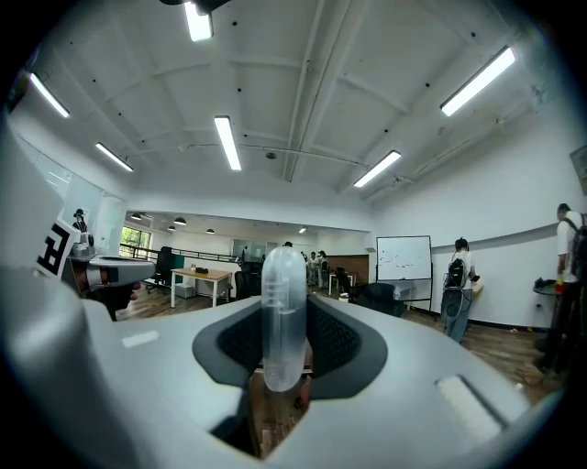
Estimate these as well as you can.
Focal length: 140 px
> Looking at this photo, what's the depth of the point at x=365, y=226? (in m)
Approx. 3.979 m
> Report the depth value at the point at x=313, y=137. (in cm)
Approx. 224.3 cm
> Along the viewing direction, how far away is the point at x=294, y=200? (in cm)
Approx. 374.4 cm
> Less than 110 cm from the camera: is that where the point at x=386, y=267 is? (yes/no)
No
